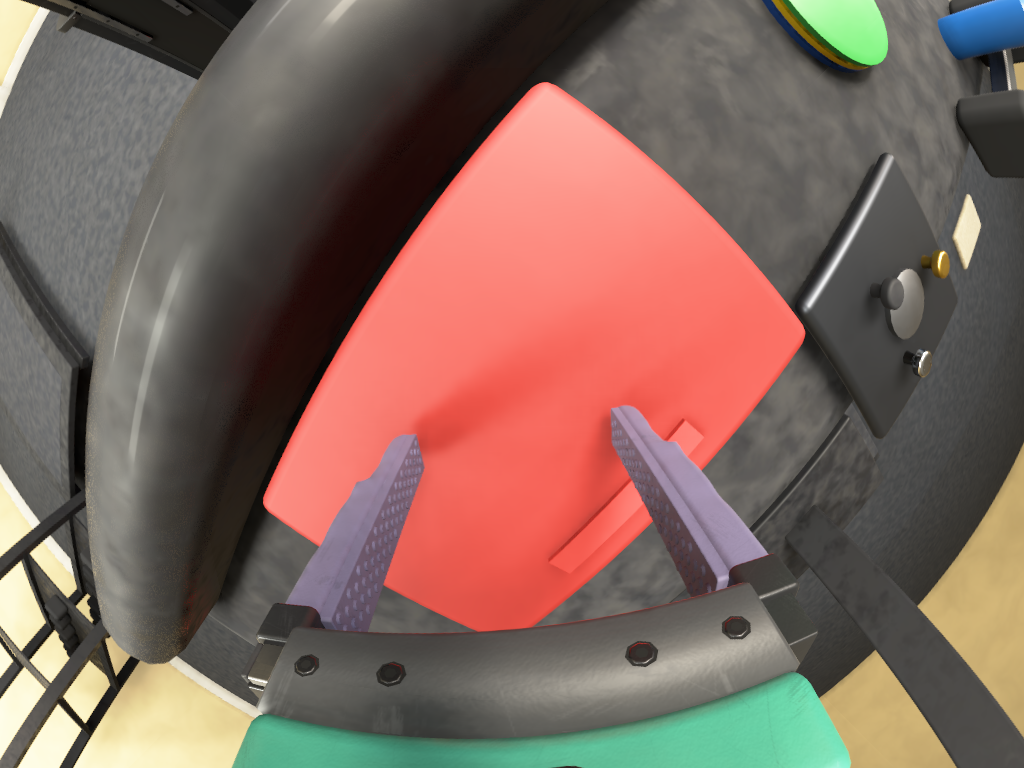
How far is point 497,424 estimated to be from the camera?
174mm

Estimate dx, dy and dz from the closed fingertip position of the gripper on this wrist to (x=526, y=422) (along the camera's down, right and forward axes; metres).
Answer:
(-0.006, 0.005, 0.008)

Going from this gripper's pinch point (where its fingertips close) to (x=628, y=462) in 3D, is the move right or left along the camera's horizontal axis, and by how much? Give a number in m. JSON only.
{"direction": "right", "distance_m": 0.040}

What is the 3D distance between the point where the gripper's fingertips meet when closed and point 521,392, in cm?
2.0

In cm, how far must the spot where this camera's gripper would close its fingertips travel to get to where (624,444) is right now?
4.6

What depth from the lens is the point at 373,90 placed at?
0.128 metres

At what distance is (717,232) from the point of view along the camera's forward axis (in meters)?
0.151

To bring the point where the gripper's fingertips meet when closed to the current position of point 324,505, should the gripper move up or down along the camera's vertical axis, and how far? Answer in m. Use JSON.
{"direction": "down", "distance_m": 0.040}

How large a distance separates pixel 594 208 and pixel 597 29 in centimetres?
22.1

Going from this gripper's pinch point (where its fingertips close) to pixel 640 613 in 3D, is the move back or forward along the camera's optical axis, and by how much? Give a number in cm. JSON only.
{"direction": "back", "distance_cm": 11.3}

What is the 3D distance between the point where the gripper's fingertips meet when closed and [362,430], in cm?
7.0

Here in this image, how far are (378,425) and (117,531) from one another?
23.3cm

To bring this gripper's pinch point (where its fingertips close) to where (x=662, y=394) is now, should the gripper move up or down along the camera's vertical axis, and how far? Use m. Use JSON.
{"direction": "up", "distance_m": 0.018}

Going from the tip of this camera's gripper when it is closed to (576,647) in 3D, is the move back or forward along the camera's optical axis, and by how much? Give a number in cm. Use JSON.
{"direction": "back", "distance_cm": 11.7}

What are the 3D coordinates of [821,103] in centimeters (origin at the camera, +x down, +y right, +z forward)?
(-26.3, 29.0, 23.1)

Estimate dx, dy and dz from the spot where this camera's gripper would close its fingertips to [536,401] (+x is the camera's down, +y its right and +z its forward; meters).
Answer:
(-0.016, 0.009, 0.005)

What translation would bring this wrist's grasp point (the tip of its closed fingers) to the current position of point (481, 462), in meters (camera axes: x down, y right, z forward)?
(0.012, -0.015, 0.013)

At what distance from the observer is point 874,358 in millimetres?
275

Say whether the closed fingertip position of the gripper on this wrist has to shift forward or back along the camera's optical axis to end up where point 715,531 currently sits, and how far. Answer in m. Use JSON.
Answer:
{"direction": "back", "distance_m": 0.086}

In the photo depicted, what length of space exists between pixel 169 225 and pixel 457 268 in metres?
0.132
